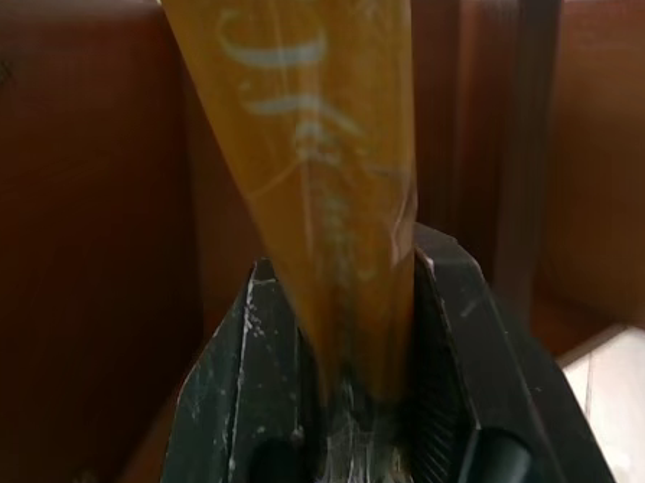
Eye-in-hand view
### What is the depth value of pixel x=439, y=303?
A: 2.7 in
B: 9.4 in
C: 5.0 in
A

### What's the z-distance of pixel x=334, y=343 from the camera?
A: 1.3 in
B: 2.7 in
B

### Give me the range from the camera to pixel x=436, y=379.
A: 2.6 in
B: 5.8 in
C: 0.6 in
D: 1.2 in
A

